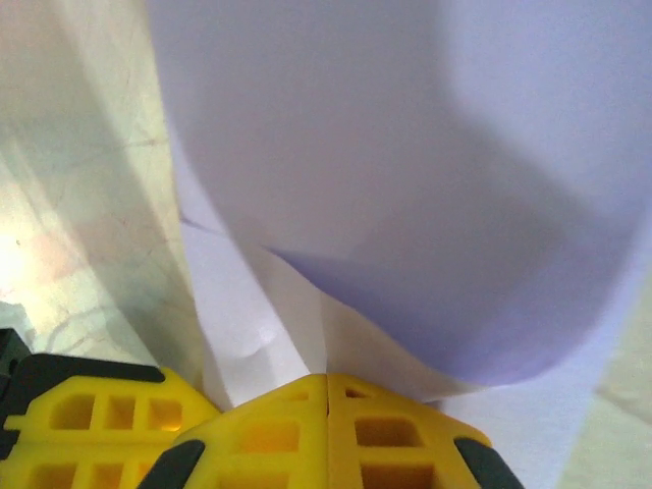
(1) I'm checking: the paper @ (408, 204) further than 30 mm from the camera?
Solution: yes
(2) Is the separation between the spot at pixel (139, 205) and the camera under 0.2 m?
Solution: yes
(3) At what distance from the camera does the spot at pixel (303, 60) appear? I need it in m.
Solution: 0.069
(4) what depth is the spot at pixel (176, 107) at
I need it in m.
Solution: 0.095
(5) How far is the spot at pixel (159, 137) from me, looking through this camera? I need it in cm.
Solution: 10.3
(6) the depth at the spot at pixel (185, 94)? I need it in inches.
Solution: 3.6
